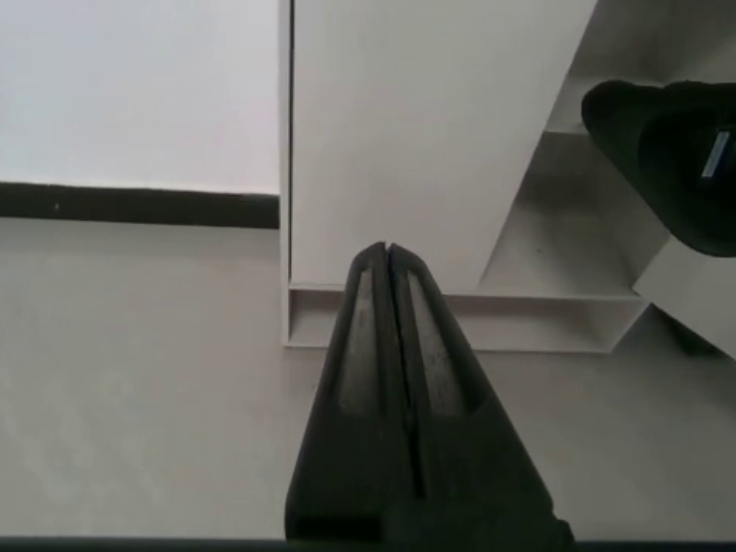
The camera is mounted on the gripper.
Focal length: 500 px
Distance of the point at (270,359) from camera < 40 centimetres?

no

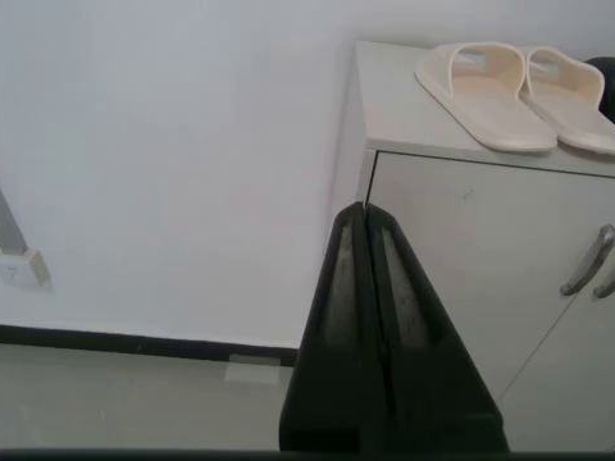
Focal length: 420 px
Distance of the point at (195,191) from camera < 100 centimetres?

yes

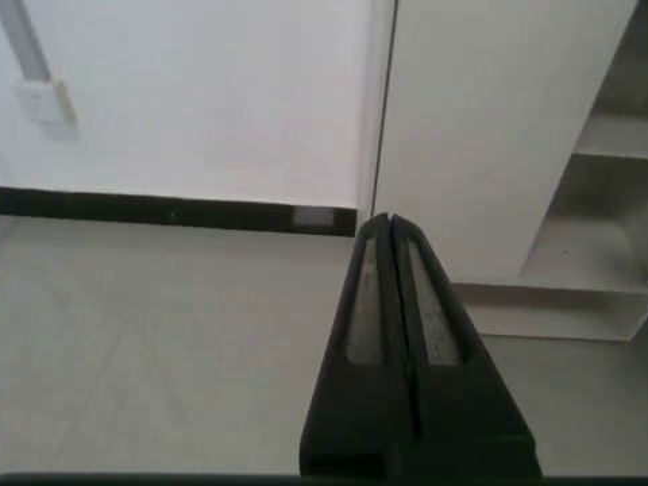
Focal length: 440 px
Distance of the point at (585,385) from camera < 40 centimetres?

no

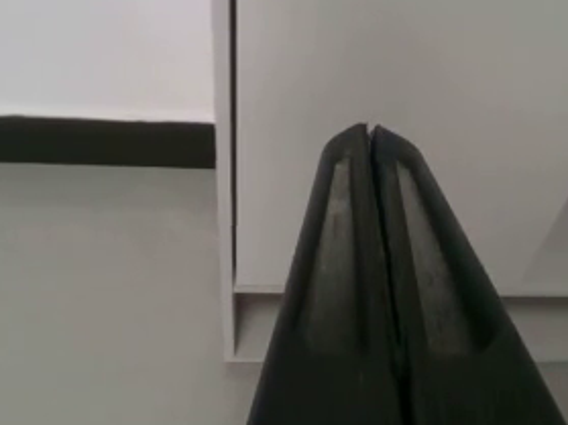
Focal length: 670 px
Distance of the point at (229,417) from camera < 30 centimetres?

no

